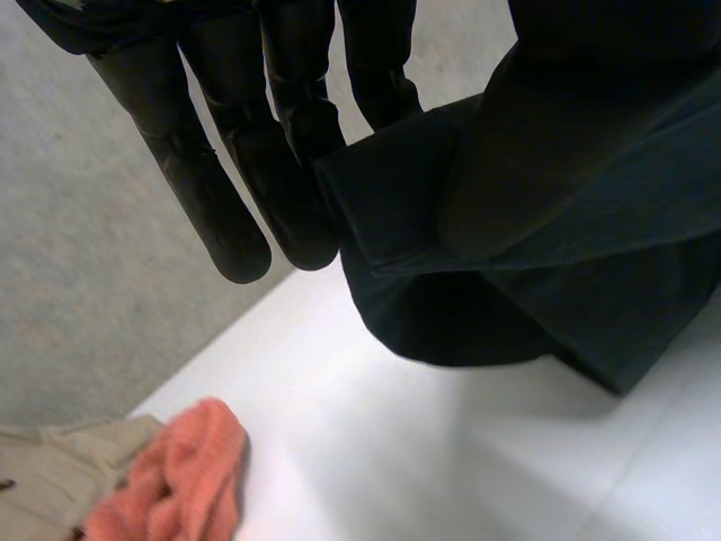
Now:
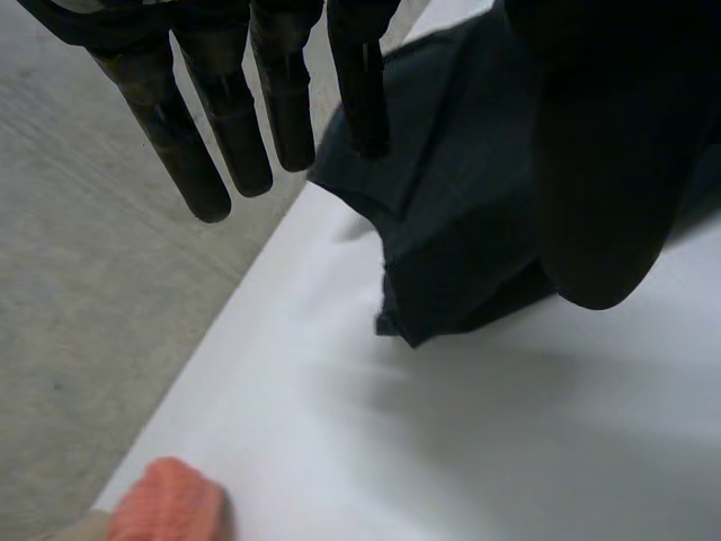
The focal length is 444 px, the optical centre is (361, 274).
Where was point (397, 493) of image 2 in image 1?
[363, 475]
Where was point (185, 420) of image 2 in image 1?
[225, 370]
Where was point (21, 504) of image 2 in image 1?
[89, 389]
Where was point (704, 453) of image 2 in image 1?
[537, 511]
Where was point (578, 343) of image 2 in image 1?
[507, 423]
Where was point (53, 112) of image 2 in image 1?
[196, 94]
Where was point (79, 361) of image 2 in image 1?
[158, 295]
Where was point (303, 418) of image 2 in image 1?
[317, 404]
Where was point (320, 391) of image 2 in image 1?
[335, 389]
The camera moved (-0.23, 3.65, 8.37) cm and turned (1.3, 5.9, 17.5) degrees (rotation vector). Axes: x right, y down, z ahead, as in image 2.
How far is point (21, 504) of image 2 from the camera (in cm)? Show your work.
In image 1: (89, 389)
Lens distortion: small
Without the rotation = (89, 389) rotated by (-1.3, -5.9, -17.5) degrees = (74, 498)
Parallax in x = 74 - 21 = 53 px
Pixels from centre = 74 - 361 = -287 px
Depth = (focal length * move right - pixels from centre * move ahead) / parallax = (444 * (-0.23) - (-287) * 8.37) / 53 = (-102.12 - (-2402.19)) / 53 = 2300.07 / 53 = 43.4 cm
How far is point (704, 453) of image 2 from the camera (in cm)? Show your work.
In image 1: (537, 511)
Lens distortion: small
Without the rotation = (537, 511) rotated by (-1.3, -5.9, -17.5) degrees = (550, 458)
Parallax in x = 550 - 704 = -154 px
Pixels from centre = 550 - 361 = 189 px
Depth = (focal length * move right - pixels from centre * move ahead) / parallax = (444 * (-0.23) - 189 * 8.37) / (-154) = (-102.12 - 1581.93) / (-154) = -1684.05 / (-154) = 10.9 cm
